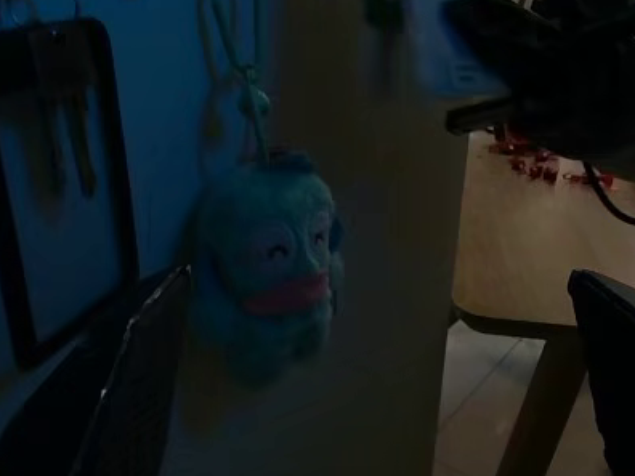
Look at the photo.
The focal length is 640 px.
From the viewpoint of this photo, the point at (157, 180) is 0.253 m away.
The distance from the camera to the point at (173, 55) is 0.243 m.
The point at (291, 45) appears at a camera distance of 0.297 m.
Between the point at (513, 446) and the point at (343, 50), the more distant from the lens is the point at (513, 446).
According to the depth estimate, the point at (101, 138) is 0.221 m from the camera.
